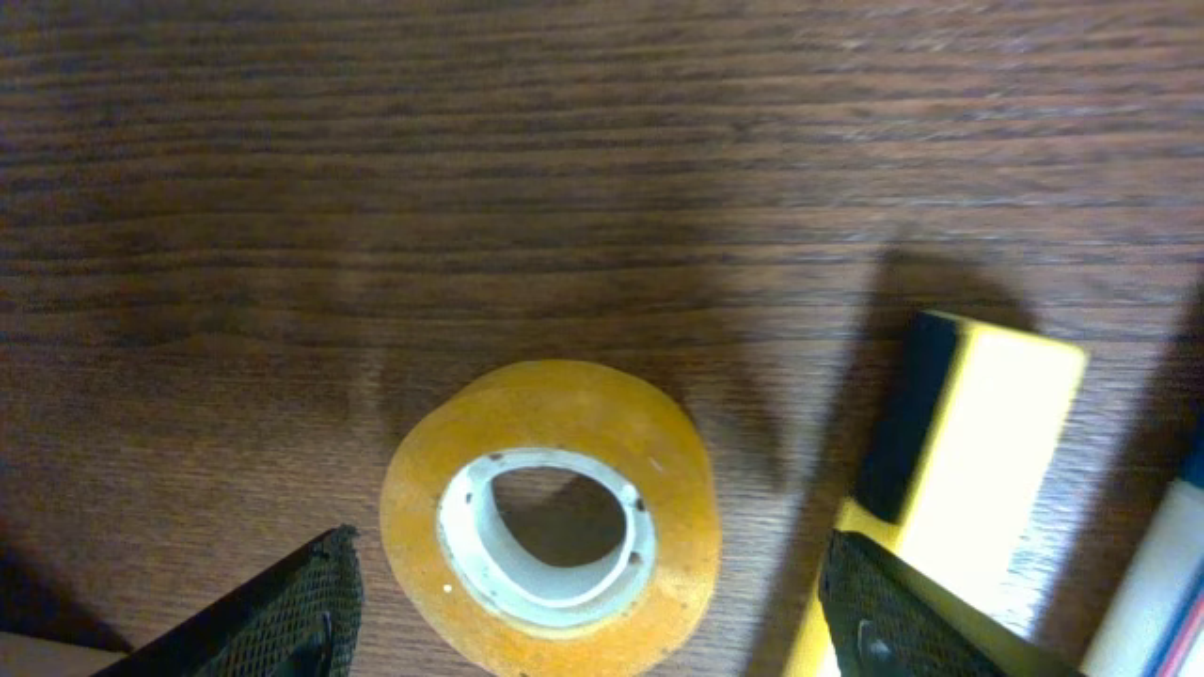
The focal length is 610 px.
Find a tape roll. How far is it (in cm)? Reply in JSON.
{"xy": [548, 407], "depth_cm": 9.5}
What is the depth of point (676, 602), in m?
0.099
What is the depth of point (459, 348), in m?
0.114
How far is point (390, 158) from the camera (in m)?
0.109
